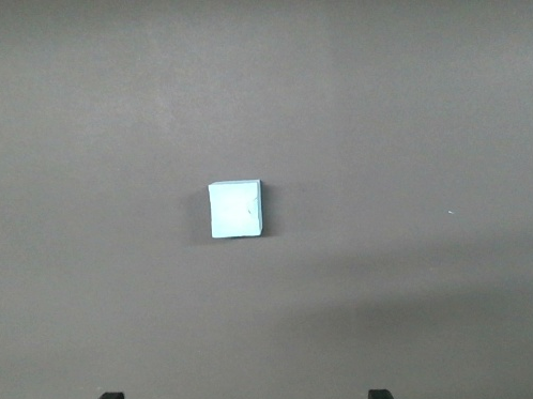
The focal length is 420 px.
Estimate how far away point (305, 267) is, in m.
0.562
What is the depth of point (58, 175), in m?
0.540
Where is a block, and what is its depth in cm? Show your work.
Position in the image: (234, 198)
Endpoints: (234, 181), (238, 237)
Apparent size = sqrt((238 - 234)**2 + (237 - 181)**2) = 56 px
Physical size ~ 6.6 cm
Depth = focal length * physical size / apparent size = 420 * 6.6 / 56 = 49.5 cm
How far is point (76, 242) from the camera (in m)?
0.560
